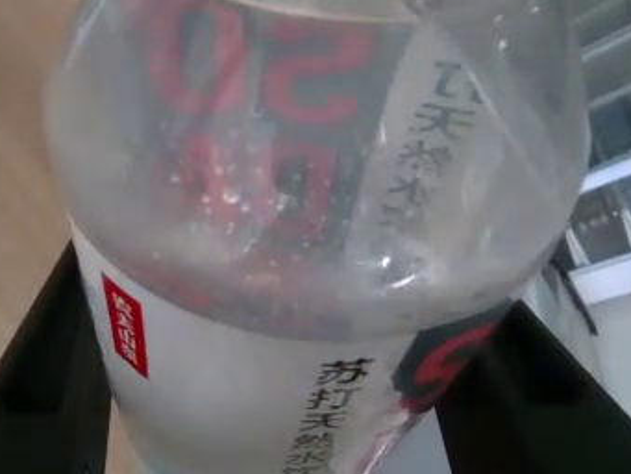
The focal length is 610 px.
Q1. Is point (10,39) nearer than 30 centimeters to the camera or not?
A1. No

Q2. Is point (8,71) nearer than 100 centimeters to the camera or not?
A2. Yes

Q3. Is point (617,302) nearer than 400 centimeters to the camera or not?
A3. Yes

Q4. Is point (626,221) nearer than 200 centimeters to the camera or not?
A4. No

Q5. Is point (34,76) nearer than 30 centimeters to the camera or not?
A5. No

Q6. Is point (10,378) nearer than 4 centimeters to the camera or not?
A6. No

